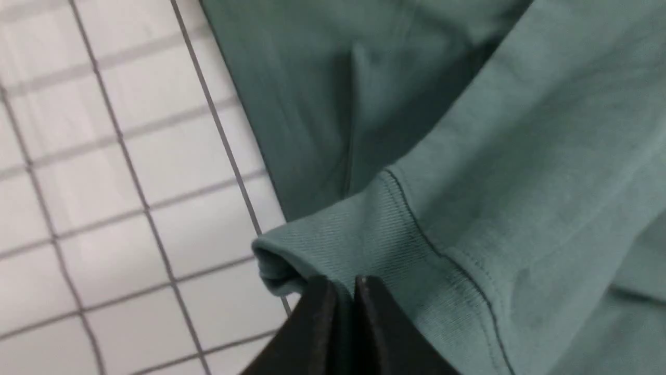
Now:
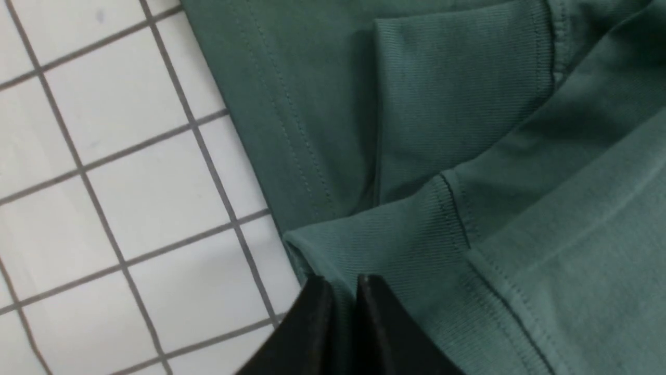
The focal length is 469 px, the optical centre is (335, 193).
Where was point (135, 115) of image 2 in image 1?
[165, 99]
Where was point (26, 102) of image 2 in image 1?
[80, 82]
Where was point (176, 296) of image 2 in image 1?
[186, 238]
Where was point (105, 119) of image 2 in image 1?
[142, 100]
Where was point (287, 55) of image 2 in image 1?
[284, 63]
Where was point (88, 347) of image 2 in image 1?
[111, 275]
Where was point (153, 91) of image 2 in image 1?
[181, 82]
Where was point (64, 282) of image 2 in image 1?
[97, 223]
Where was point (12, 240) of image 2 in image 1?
[57, 188]
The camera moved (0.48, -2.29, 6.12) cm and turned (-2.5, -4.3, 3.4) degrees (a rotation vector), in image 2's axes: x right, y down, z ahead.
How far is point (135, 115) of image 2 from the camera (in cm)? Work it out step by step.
In image 1: (165, 99)
Lens distortion: small
Without the rotation = (165, 99) rotated by (2.5, 4.3, -3.4) degrees = (197, 89)
Parallax in x = 197 - 135 = 62 px
Pixels from centre = 197 - 335 = -138 px
Depth = (focal length · move right - pixels from centre · move ahead) / parallax = (469 · 0.48 - (-138) · 6.12) / 62 = (225.12 - (-844.56)) / 62 = 1069.68 / 62 = 17.3 cm
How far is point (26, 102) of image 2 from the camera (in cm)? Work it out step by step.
In image 1: (80, 82)
Lens distortion: small
Without the rotation = (80, 82) rotated by (2.5, 4.3, -3.4) degrees = (115, 79)
Parallax in x = 115 - 26 = 89 px
Pixels from centre = 115 - 335 = -220 px
Depth = (focal length · move right - pixels from centre · move ahead) / parallax = (469 · 0.48 - (-220) · 6.12) / 89 = (225.12 - (-1346.4)) / 89 = 1571.52 / 89 = 17.7 cm
